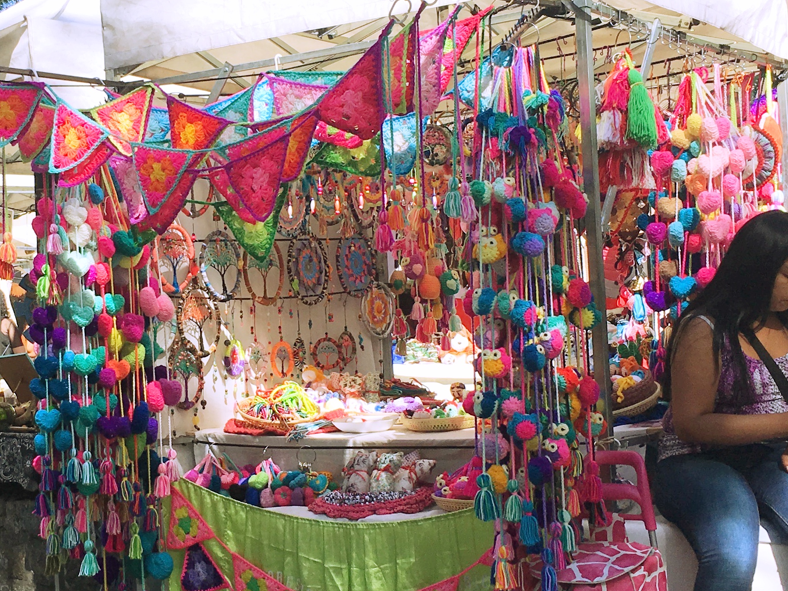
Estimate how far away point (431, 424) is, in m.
4.633
